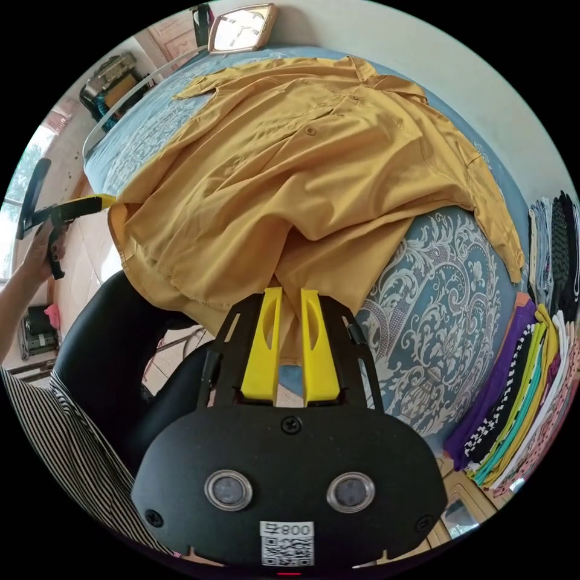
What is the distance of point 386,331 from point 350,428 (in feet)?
0.734

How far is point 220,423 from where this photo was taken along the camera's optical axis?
0.140 ft

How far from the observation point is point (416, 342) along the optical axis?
0.746 ft

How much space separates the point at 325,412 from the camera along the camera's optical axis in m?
0.048

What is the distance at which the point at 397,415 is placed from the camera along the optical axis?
0.730ft

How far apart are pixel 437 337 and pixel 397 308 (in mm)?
111

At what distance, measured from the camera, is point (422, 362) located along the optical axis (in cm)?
22.7

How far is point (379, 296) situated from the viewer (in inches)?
9.14

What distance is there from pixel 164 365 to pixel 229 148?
125.2 cm

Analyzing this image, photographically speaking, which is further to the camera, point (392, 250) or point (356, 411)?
point (392, 250)

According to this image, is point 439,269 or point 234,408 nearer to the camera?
point 234,408

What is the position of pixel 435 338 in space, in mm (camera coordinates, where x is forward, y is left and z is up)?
(228, -252, -79)

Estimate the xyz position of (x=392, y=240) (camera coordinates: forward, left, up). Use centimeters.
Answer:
(22.8, -15.4, 8.1)

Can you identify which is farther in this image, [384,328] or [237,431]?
[384,328]

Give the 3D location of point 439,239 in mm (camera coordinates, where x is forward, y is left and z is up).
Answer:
(229, -267, 98)

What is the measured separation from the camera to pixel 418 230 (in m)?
0.231

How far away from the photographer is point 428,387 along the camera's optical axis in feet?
0.741

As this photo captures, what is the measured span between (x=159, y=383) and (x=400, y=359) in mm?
1422

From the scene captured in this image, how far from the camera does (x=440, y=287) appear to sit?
229 millimetres

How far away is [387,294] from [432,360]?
0.531 ft
